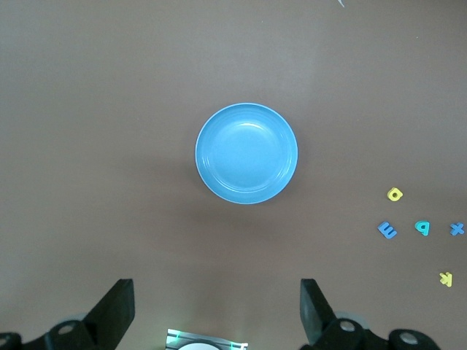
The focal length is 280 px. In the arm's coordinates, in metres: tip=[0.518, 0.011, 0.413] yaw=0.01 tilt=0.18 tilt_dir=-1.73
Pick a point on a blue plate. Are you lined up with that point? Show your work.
Blue plate: pixel (246, 151)
Spot straight below the gripper: (236, 154)
Offset right in the picture ≈ 0.021 m
Offset up in the picture ≈ 0.006 m
Picture right, in the arm's axes = (cos(yaw), sin(yaw)) = (cos(0.01), sin(0.01)) = (1.000, 0.010)
Picture up, in the arm's axes = (-sin(yaw), cos(yaw)) = (-0.010, 1.000)
Move = offset right × picture right + offset up × picture up = 0.021 × (1.000, 0.010) + 0.006 × (-0.010, 1.000) = (0.021, 0.006) m
Goal = tip + move = (0.518, 0.011) + (0.021, 0.006) = (0.539, 0.017) m
Length of the move = √(0.021² + 0.006²) = 0.022 m
Lined up (within 0.02 m)? 0.022 ≥ 0.02, so no
